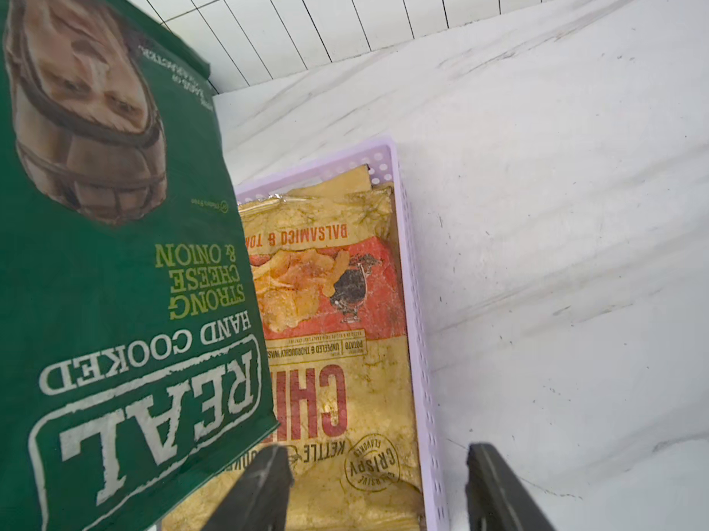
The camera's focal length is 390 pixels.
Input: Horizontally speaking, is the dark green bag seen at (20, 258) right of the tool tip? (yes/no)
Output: No.
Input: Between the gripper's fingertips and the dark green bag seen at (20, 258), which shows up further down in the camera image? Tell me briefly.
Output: In the camera image, the gripper's fingertips appear further down.
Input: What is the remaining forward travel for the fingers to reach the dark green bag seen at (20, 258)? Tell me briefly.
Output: About 2.0 in.
